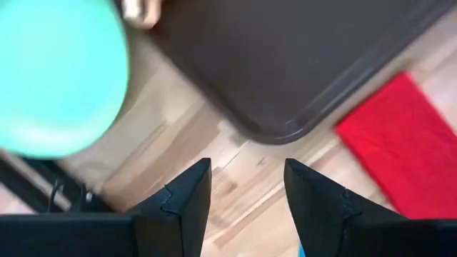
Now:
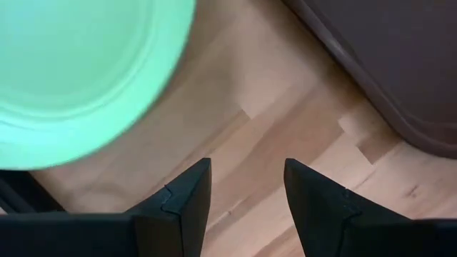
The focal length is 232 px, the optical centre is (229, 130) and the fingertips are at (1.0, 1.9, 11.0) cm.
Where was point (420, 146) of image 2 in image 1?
[259, 140]
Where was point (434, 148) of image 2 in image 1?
[267, 140]
